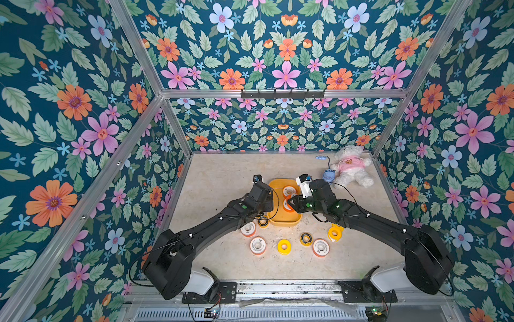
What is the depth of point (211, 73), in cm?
88.6
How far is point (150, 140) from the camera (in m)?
0.92
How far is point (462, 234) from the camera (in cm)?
71.3
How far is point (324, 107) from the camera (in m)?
1.03
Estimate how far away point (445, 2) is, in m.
0.70
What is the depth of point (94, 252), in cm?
63.0
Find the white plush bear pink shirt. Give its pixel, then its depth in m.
(350, 165), 1.052 m
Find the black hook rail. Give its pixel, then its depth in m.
(258, 94), 0.937 m
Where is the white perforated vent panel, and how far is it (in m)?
(315, 313), 0.713 m
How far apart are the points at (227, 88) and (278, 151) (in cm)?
49.2
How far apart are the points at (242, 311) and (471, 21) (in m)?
1.29
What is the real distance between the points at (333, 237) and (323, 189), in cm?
35.0
